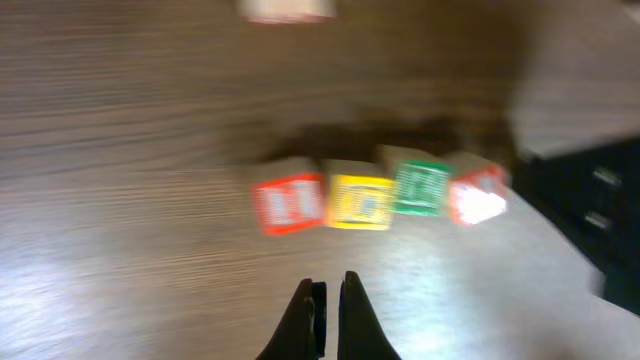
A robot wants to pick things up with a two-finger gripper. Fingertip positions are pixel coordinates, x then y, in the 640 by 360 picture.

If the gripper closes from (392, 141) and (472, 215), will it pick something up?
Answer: No

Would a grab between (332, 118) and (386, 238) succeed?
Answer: Yes

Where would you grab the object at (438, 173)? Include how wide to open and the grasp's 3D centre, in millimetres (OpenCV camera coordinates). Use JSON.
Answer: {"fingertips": [[376, 243], [391, 109]], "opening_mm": 84, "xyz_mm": [38, 0, 193]}

